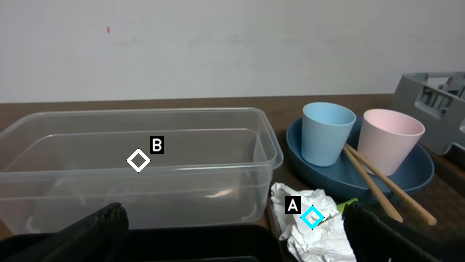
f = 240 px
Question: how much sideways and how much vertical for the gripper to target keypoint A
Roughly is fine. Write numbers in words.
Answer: right by eight centimetres / down by twelve centimetres

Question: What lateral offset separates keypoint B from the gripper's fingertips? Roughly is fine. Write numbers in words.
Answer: left by fifteen centimetres

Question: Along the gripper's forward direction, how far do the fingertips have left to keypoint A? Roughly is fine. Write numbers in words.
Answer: eleven centimetres

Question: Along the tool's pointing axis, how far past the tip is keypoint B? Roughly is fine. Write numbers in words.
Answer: twenty-three centimetres

